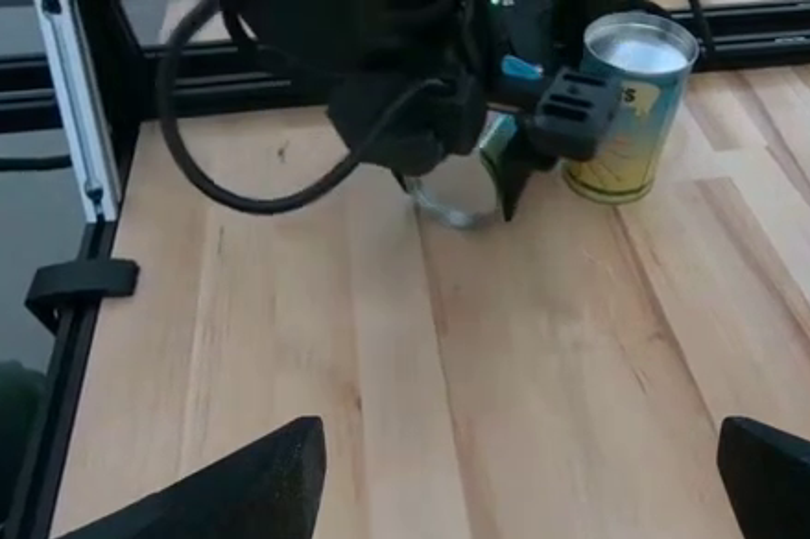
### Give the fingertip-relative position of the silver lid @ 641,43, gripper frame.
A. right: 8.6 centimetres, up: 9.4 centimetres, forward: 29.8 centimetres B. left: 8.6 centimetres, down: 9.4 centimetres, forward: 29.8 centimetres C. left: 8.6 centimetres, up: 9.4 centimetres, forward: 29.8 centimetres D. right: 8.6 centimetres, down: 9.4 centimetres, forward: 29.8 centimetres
A. right: 8.6 centimetres, up: 9.4 centimetres, forward: 29.8 centimetres

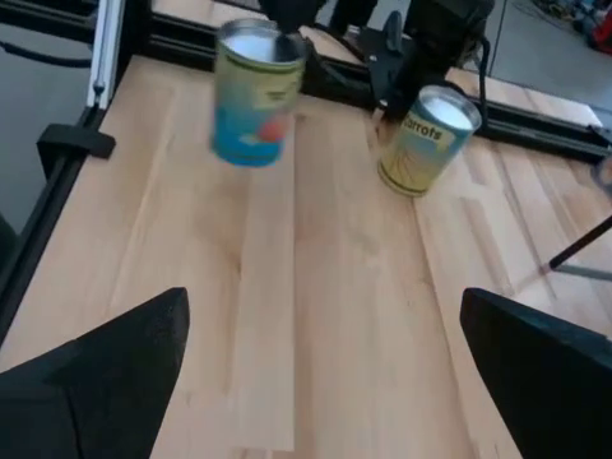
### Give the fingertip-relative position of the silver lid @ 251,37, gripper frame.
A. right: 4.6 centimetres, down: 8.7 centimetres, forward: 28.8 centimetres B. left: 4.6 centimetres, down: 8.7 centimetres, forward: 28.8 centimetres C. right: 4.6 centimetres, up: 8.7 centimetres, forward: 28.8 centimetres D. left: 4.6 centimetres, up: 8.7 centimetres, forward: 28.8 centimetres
D. left: 4.6 centimetres, up: 8.7 centimetres, forward: 28.8 centimetres

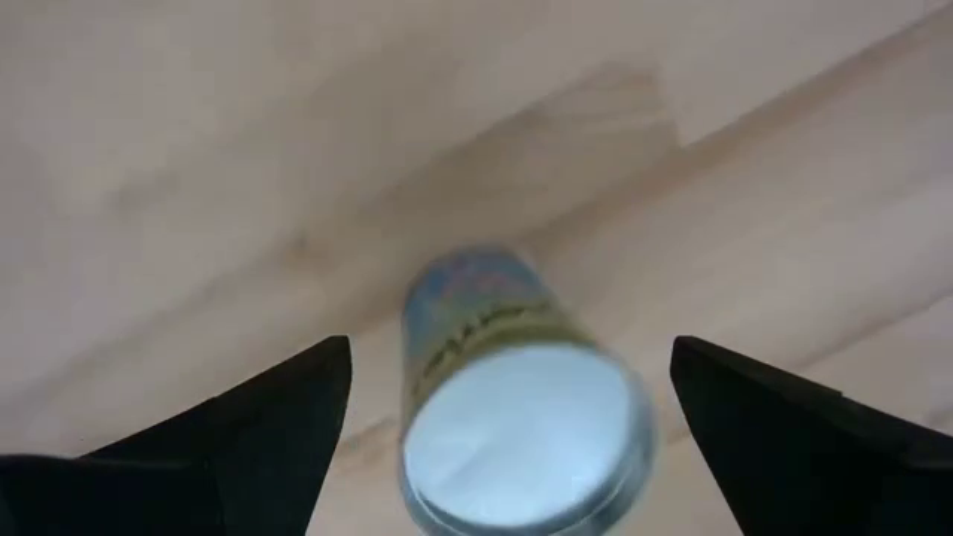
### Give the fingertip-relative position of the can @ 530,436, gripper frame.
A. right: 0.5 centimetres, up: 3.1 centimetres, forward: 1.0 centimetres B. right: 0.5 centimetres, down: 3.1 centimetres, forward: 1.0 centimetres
B. right: 0.5 centimetres, down: 3.1 centimetres, forward: 1.0 centimetres

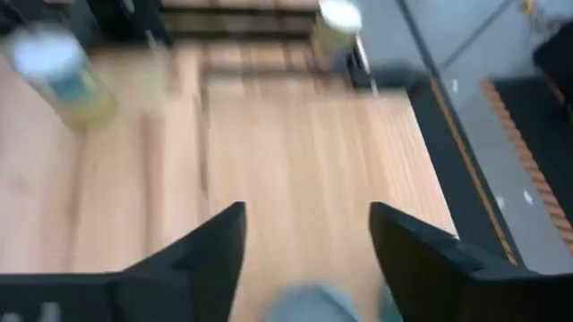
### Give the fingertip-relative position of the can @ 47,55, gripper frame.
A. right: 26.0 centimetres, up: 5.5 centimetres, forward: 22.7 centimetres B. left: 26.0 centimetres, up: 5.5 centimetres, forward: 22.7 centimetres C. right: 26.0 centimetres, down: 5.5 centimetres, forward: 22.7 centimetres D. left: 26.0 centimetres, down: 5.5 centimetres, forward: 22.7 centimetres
B. left: 26.0 centimetres, up: 5.5 centimetres, forward: 22.7 centimetres

